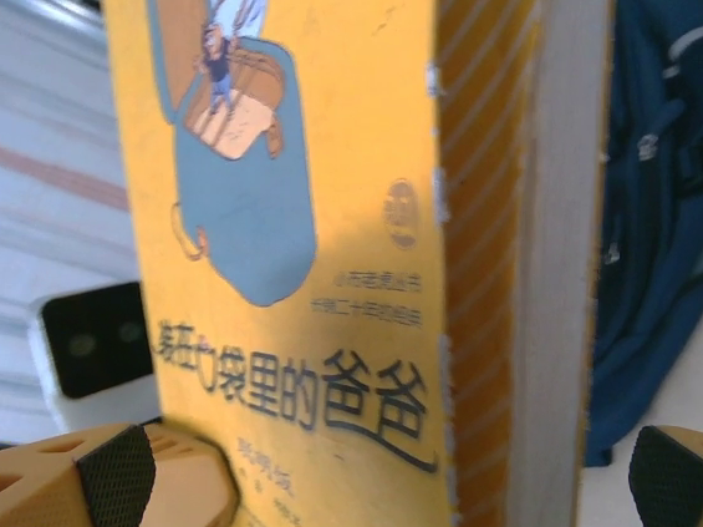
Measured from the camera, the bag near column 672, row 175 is fourteen inches away.
